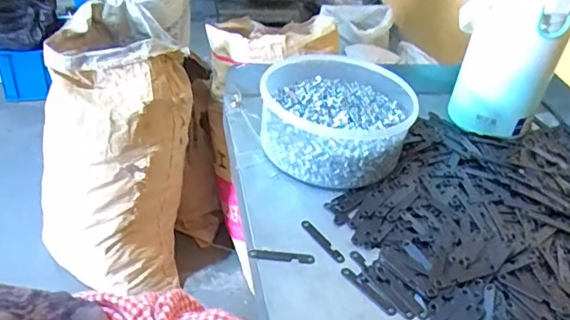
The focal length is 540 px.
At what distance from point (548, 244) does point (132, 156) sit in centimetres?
94.7

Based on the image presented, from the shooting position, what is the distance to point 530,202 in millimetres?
494

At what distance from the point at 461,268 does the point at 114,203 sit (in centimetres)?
97.8

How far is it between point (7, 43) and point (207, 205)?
983mm

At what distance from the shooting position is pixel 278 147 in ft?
1.68

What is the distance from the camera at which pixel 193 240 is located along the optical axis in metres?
1.61

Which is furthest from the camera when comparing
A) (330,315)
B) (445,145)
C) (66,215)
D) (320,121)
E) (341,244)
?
(66,215)

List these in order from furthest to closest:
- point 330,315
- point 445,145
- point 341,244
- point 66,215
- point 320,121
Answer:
point 66,215, point 445,145, point 320,121, point 341,244, point 330,315

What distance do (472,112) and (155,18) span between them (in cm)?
114.0

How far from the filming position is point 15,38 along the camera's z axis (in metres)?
1.91

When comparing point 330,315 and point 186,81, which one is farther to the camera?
point 186,81

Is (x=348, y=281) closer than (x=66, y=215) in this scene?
Yes

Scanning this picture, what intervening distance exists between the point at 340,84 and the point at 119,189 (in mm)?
802

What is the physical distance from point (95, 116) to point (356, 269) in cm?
87.0

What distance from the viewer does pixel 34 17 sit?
6.663 feet

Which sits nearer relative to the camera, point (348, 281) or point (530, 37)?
point (348, 281)

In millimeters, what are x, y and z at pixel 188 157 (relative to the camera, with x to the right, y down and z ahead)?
(-284, -6, 1591)

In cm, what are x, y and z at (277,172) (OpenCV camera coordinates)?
(-0.7, 1.2, 51.7)

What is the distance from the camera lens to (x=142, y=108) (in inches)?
46.43

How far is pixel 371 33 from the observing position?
226.0 cm

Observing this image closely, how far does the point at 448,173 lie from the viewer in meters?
0.53

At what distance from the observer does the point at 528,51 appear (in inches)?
21.17

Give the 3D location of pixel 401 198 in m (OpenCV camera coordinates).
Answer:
(0.106, 0.035, 0.492)
